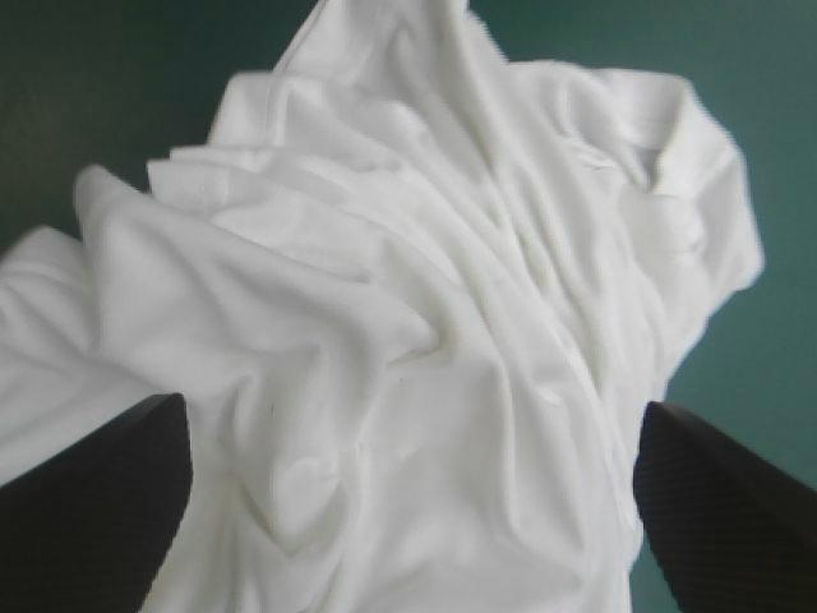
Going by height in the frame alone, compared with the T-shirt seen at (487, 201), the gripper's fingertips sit lower.
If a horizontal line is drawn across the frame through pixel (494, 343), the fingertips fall below it.
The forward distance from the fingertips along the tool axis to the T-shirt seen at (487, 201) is 10.1 cm.
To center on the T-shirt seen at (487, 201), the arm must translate right.
